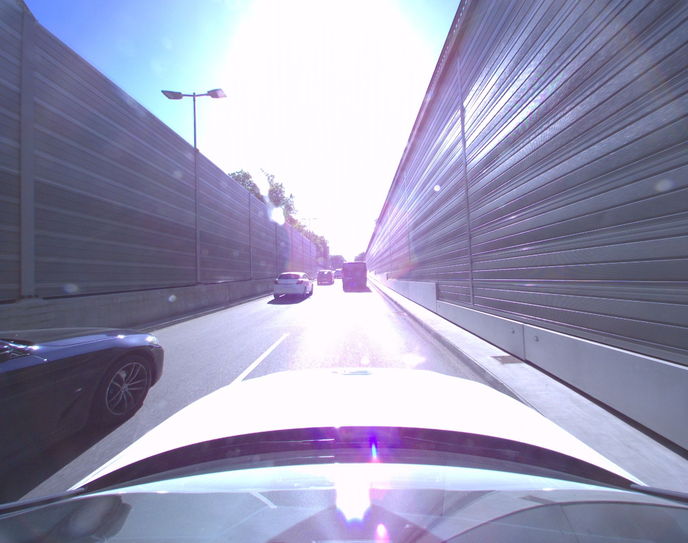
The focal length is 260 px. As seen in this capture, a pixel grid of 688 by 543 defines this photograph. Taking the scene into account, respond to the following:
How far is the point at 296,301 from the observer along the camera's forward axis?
12610 mm

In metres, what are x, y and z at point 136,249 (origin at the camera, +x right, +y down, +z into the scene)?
(-5.77, -0.56, 7.00)

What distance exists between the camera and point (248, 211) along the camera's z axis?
47.7ft

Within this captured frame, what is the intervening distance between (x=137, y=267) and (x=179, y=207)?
269cm

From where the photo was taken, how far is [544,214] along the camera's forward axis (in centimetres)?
327

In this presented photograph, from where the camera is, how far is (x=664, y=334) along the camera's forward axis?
6.67 ft

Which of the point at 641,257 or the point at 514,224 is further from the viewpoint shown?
the point at 514,224

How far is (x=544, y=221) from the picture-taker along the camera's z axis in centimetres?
325

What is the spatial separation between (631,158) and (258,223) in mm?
16081

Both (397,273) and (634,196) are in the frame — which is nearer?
(634,196)

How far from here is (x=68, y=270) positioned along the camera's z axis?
533cm

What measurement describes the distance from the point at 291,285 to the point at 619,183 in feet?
39.9

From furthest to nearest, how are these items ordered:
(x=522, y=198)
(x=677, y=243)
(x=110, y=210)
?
(x=110, y=210), (x=522, y=198), (x=677, y=243)

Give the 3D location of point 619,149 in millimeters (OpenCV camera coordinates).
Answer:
(2438, -1067, 2314)

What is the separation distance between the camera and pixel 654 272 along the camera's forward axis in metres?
2.09

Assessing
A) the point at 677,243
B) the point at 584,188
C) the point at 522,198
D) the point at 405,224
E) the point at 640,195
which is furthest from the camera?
the point at 405,224

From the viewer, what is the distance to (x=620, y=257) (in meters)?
2.35

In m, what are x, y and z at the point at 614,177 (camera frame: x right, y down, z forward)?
(2.45, -0.84, 2.38)

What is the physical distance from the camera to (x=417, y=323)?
23.5ft

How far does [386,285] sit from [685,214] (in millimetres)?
18412

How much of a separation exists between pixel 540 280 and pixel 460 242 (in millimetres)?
2615

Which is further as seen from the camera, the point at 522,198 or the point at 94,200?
the point at 94,200

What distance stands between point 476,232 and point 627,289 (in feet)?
9.61
